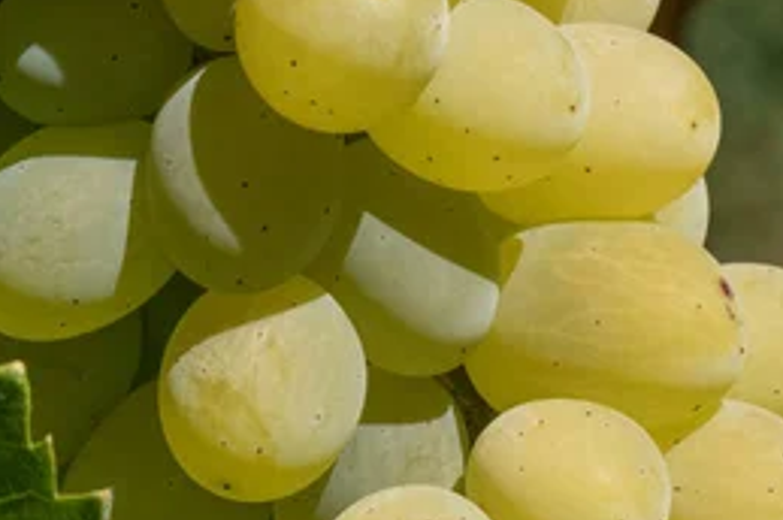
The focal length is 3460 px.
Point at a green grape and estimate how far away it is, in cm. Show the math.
Pixel: (612, 325)
Opposite edges: (497, 309), (739, 343)
Apparent span = sqrt((739 - 497)^2 + (343 - 309)^2) = 244 px
Actual span: about 2.0 cm
Distance = focal length * actual span / apparent span = 3460 * 2.0 / 244 = 28.4 cm
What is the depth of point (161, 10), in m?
0.290
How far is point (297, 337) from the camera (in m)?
0.279
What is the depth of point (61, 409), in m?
0.293
